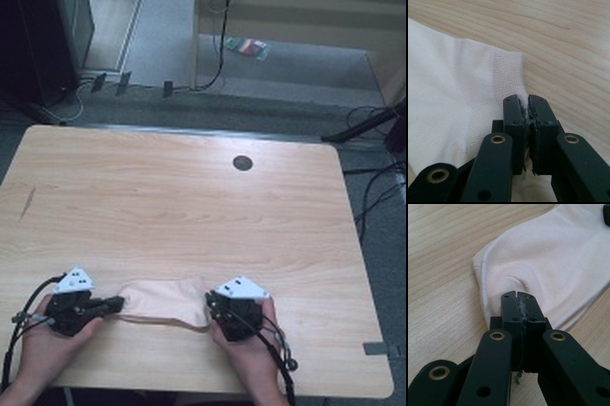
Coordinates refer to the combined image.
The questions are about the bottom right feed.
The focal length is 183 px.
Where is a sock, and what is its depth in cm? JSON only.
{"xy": [554, 258], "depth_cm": 14.0}
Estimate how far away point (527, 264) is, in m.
0.125
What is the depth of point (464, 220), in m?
0.145
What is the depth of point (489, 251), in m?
0.113
